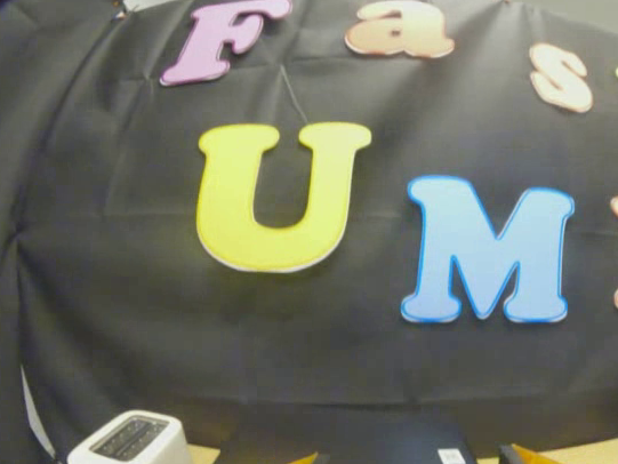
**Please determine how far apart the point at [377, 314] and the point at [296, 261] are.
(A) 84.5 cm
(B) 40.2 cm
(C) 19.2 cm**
(C)

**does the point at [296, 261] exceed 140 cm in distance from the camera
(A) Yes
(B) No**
(B)

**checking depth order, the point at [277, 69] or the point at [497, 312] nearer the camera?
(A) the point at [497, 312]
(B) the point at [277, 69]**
(A)

